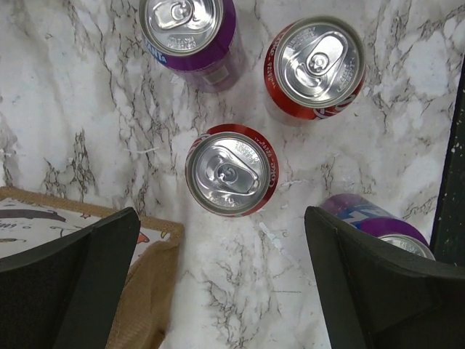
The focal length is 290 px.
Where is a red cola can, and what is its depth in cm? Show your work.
Position in the image: (314, 69)
Endpoints: (264, 71), (365, 71)
Size in the image = 365 − 264 = 101 px
Real size ≈ 6.1 cm
Distance from the camera = focal length × real size / size in the image = 290 × 6.1 / 101 = 17.5 cm
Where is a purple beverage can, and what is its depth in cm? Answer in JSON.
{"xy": [354, 210], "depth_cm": 22.3}
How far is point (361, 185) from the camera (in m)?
0.287
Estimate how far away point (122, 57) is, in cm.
29.4
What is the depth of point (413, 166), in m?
0.280
